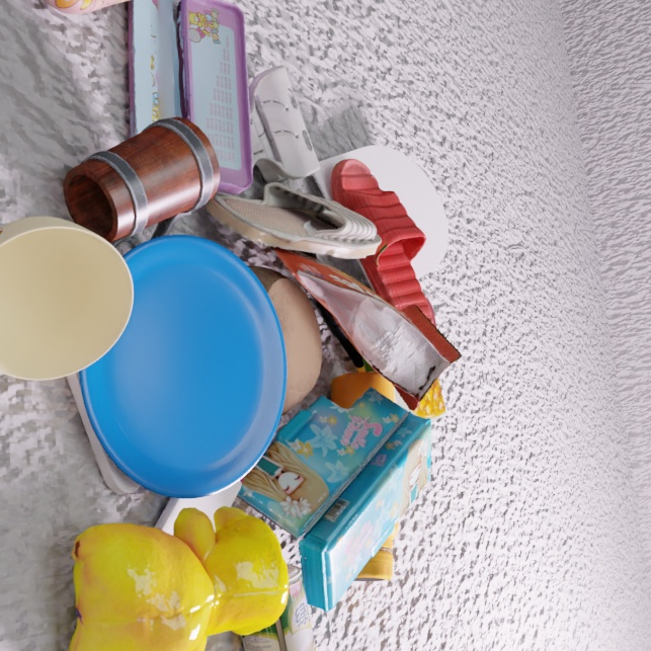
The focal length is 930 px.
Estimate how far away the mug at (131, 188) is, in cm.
78.6
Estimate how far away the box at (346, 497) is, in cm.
95.4
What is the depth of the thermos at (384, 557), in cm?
107.7
